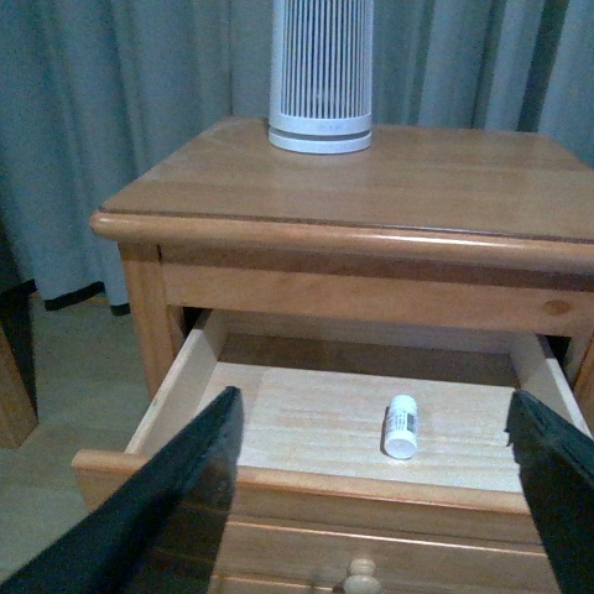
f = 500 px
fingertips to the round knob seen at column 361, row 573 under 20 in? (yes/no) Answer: yes
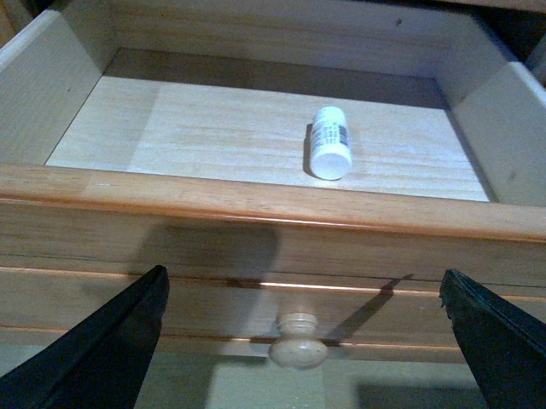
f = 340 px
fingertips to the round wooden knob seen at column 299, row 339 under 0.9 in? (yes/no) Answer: no
